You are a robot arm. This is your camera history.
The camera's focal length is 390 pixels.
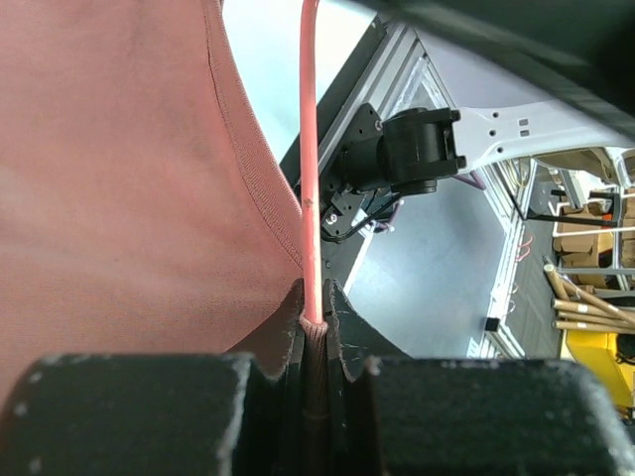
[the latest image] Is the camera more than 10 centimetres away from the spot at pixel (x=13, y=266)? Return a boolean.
true
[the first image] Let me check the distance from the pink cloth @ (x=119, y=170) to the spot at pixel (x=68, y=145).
3.4 centimetres
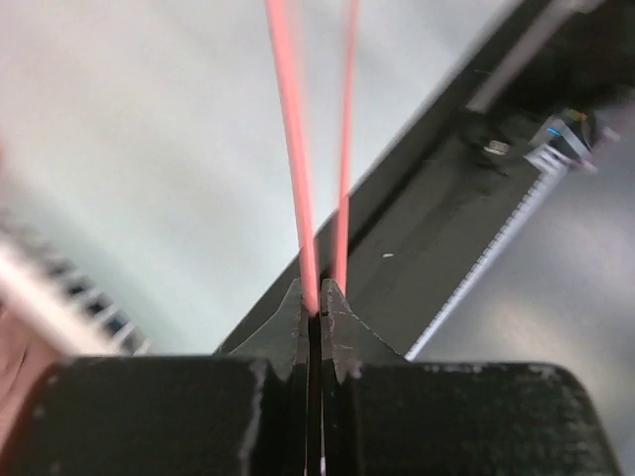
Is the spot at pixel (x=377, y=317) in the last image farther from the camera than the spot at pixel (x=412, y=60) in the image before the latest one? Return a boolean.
false
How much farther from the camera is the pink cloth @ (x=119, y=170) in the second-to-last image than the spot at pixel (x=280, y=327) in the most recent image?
16.8 centimetres
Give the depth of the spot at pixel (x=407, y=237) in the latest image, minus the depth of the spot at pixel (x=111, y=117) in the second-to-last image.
15.2 centimetres
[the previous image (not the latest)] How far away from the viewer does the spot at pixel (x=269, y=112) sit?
43.3 centimetres
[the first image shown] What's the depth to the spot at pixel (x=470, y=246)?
74.9 centimetres
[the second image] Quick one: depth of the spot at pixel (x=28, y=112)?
34.4 centimetres
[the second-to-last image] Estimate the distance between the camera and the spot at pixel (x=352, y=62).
54.5 centimetres
